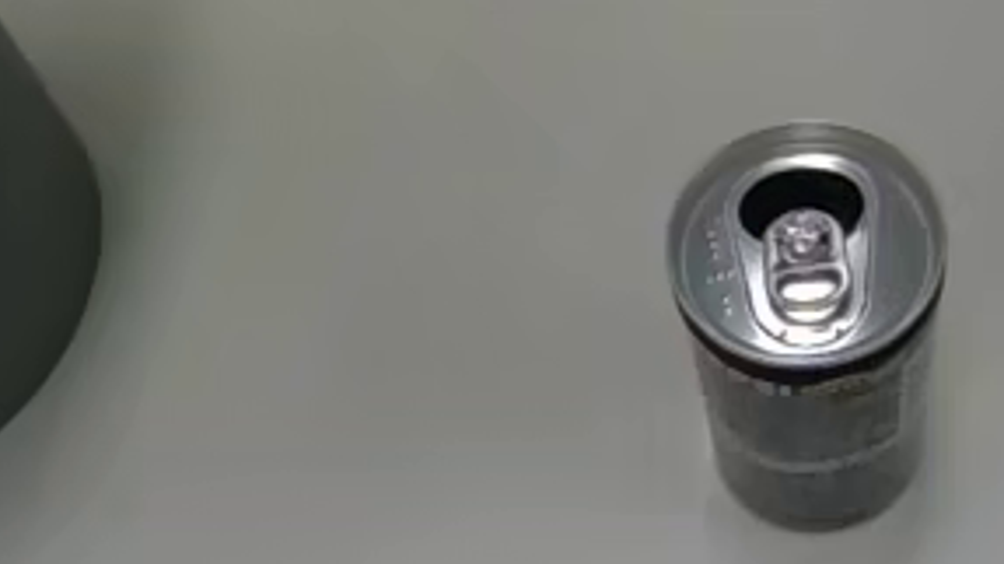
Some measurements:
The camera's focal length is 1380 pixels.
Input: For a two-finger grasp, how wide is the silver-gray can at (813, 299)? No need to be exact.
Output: 4 centimeters.
